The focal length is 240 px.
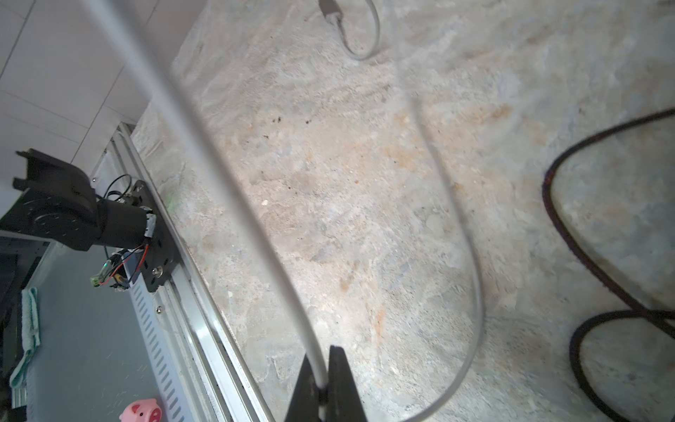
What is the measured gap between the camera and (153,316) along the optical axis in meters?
0.340

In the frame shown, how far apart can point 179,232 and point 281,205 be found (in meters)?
0.189

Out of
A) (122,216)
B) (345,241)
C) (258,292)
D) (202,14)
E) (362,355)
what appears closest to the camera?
(362,355)

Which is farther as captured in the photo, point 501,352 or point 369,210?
point 369,210

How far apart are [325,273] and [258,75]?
28.6cm

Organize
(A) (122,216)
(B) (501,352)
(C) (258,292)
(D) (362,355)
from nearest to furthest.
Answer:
(B) (501,352)
(D) (362,355)
(C) (258,292)
(A) (122,216)

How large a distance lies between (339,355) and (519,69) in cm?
24.0

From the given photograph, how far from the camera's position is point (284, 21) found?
33.6 cm

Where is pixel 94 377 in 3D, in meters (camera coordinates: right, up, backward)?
(-0.373, -0.226, -0.381)

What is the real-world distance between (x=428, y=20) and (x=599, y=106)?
6.20 inches

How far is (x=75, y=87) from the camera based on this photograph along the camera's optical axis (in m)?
0.463

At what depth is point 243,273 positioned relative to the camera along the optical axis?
0.283m

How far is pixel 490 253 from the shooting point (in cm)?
17.3

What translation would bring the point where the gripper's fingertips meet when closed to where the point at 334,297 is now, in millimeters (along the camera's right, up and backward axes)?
(9, -12, -128)

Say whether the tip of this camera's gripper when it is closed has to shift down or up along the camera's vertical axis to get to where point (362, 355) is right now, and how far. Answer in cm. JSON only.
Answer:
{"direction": "down", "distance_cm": 5.1}

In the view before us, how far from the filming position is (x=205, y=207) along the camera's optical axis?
33.9 cm

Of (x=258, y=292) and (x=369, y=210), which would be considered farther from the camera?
(x=258, y=292)

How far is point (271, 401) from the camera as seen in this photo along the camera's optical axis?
0.233m

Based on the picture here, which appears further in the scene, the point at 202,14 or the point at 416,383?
the point at 202,14

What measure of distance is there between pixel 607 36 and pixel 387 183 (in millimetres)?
172

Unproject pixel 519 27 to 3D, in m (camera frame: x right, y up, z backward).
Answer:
(0.157, 0.151, -0.192)

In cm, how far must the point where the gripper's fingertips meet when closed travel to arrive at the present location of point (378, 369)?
12.3

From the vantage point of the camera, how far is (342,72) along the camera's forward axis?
0.269m

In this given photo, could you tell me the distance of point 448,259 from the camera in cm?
18.5

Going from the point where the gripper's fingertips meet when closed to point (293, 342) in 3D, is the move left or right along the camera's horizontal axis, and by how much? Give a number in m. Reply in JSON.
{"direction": "left", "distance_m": 0.030}

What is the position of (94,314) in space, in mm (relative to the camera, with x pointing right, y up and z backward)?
(-412, -145, -421)

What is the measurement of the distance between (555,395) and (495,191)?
126 mm
